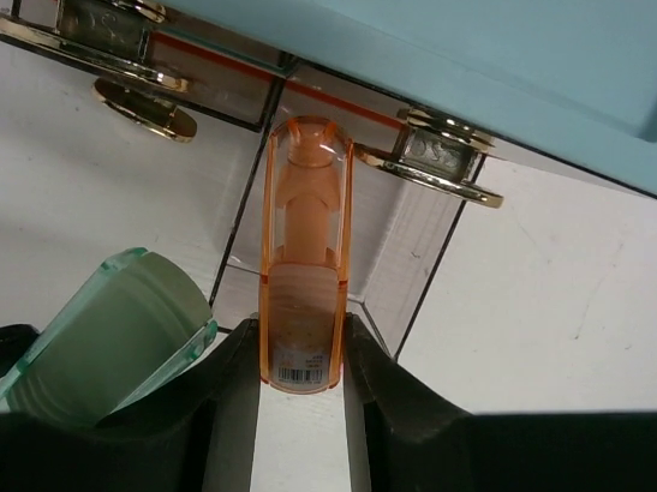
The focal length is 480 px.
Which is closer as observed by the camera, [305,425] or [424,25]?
[424,25]

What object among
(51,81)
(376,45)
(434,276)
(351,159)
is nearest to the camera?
(376,45)

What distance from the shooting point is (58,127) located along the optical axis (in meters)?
0.209

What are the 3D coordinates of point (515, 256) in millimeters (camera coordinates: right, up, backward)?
(102, -6, -261)

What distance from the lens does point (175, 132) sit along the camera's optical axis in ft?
0.578

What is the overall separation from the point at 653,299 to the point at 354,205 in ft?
0.632

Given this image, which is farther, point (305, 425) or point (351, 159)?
point (305, 425)

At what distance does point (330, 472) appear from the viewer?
0.938ft

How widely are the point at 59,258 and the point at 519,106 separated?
21.7 cm

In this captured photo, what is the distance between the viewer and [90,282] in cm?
9.1

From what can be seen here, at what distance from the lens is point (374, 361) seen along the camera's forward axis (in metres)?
0.102

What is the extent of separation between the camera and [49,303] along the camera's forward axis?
0.231 metres

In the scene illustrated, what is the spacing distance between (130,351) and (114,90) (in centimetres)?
11.3

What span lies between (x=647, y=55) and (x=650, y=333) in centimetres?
26.0

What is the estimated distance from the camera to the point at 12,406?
9.7cm

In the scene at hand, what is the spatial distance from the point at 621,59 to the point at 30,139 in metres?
0.222

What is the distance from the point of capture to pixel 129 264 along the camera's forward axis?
0.298 feet

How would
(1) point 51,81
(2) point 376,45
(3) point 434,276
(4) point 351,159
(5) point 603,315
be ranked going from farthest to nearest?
(5) point 603,315, (3) point 434,276, (1) point 51,81, (4) point 351,159, (2) point 376,45

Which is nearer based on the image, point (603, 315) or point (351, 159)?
point (351, 159)

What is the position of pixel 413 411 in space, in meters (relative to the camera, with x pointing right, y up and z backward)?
(0.014, -0.026, -0.075)

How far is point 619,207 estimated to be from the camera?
261 mm

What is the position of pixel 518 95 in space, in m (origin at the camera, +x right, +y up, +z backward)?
(0.033, 0.027, -0.085)

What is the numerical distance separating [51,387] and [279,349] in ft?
0.188
